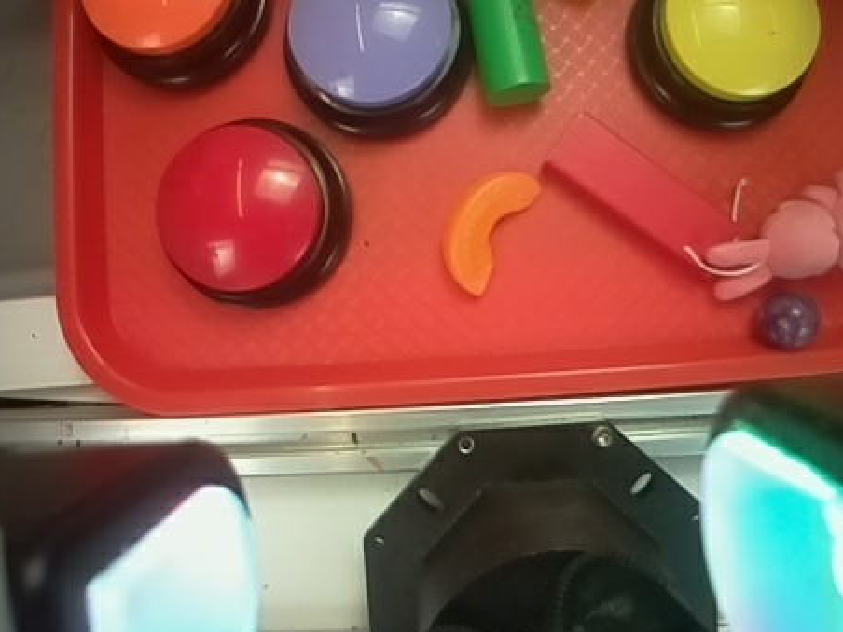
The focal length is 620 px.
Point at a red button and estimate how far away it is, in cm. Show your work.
Position in the image: (248, 207)
Edges: (157, 213), (349, 213)
Apparent size = 349 − 157 = 192 px
True size ≈ 8.0 cm
Depth = focal length × true size ÷ apparent size = 620 × 8.0 ÷ 192 = 25.8 cm
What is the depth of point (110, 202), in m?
0.285
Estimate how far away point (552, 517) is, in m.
0.225
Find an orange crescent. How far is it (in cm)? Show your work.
Position in the image: (469, 224)
Edges: (454, 280), (514, 172)
Apparent size = √((514 − 454)² + (280 − 172)²) = 124 px
True size ≈ 5.6 cm
Depth = focal length × true size ÷ apparent size = 620 × 5.6 ÷ 124 = 28.0 cm
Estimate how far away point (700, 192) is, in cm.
29.4
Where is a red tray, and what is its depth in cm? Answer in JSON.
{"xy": [109, 345], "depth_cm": 27.5}
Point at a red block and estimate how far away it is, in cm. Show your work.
Position in the image: (638, 196)
Edges: (561, 138), (713, 245)
Apparent size = √((713 − 561)² + (245 − 138)²) = 186 px
True size ≈ 8.5 cm
Depth = focal length × true size ÷ apparent size = 620 × 8.5 ÷ 186 = 28.3 cm
